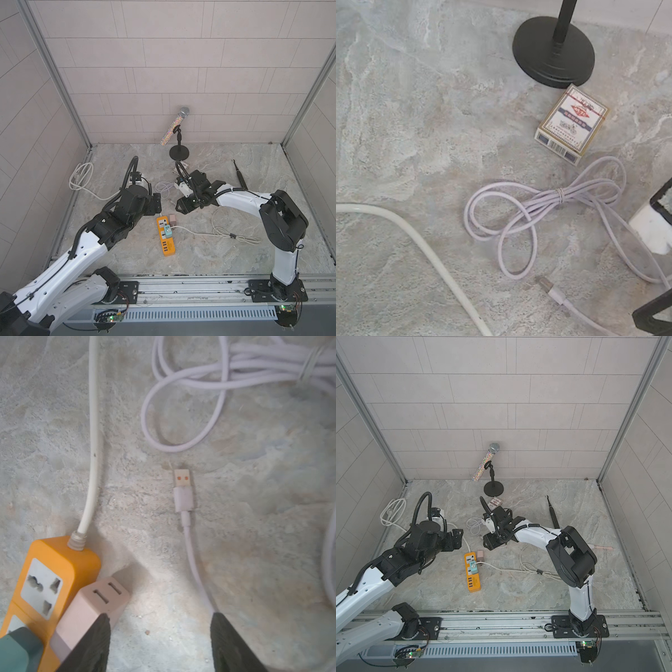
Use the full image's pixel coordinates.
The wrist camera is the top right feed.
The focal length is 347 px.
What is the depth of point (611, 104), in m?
0.456
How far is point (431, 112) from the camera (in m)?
0.380
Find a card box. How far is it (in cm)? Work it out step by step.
Pixel: (573, 121)
Edge pixels: (550, 110), (593, 138)
Apparent size = sqrt((593 - 550)**2 + (138 - 110)**2) = 51 px
Real size ~ 5.8 cm
Depth = focal length * real size / apparent size = 347 * 5.8 / 51 = 39.5 cm
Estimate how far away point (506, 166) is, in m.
0.375
